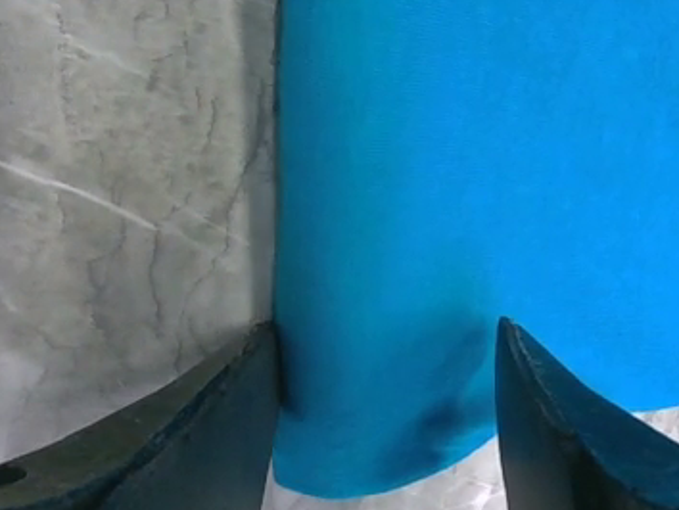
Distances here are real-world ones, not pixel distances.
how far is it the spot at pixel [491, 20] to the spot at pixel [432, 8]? Approximately 0.012 meters
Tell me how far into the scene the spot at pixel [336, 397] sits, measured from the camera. Approximately 0.150 meters
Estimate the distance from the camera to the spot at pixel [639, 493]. Approximately 0.065 meters
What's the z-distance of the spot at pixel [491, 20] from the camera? Approximately 0.128 meters
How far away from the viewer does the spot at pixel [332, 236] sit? Approximately 0.137 meters
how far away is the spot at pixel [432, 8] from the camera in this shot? Approximately 0.123 meters
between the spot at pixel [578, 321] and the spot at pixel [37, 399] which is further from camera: The spot at pixel [578, 321]
